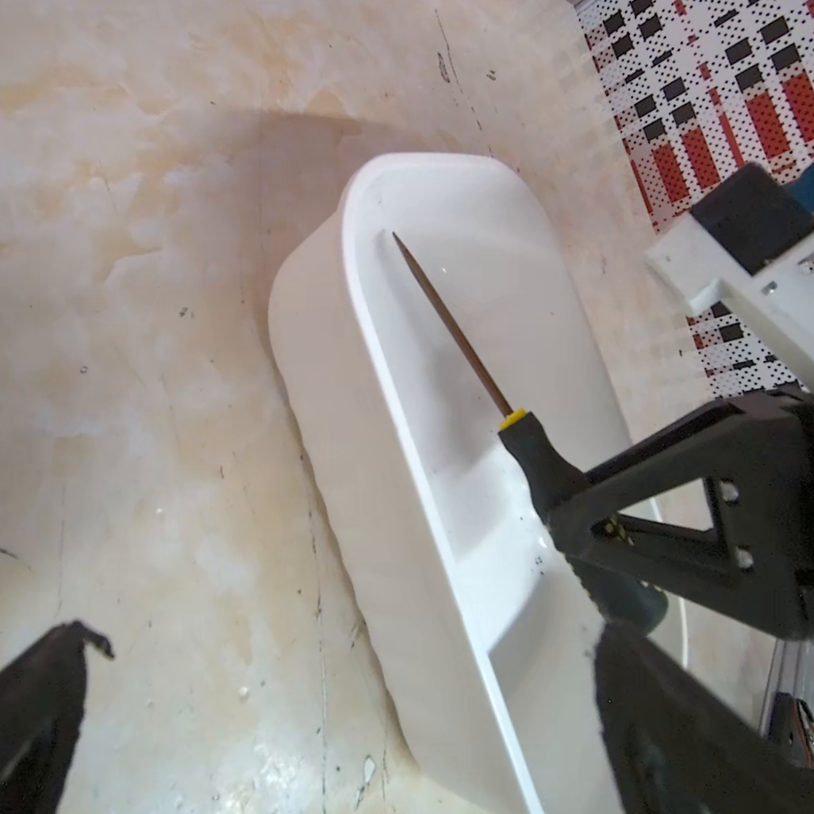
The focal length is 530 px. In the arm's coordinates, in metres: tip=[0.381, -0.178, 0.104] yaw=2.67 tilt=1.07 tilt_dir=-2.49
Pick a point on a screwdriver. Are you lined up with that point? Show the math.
Screwdriver: pixel (634, 602)
Where the gripper would land if it went straight down: (136, 640)
Error right in the image ≈ 0.172 m
Error up in the image ≈ 0.011 m
Image right, in the arm's axes = (cos(yaw), sin(yaw)) = (cos(2.67), sin(2.67)) = (-0.891, 0.454)
Image up, in the arm's axes = (-sin(yaw), cos(yaw)) = (-0.454, -0.891)
Move = error right × image right + error up × image up = 0.172 × (-0.891, 0.454) + 0.011 × (-0.454, -0.891) = (-0.158, 0.068) m
New position = tip + move = (0.381, -0.178) + (-0.158, 0.068) = (0.223, -0.110) m
Distance to move = √((-0.158)² + 0.068²) = 0.172 m
Lined up (within 0.02 m)? 0.172 ≥ 0.02, so no
